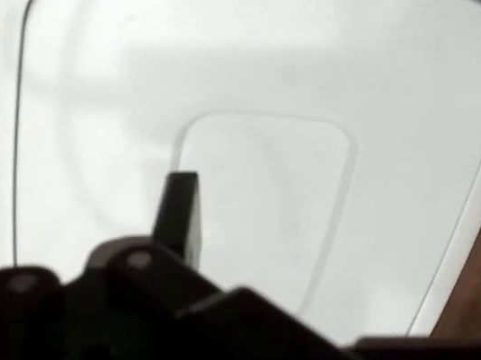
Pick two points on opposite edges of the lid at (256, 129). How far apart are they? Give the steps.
Actual span: about 26.7 cm
Opposite edges: (19, 75), (473, 179)
Span in pixels = sqrt((473 - 19)^2 + (179 - 75)^2) = 466 px
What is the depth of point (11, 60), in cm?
32.0
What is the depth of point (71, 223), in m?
0.37
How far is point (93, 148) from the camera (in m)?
0.35
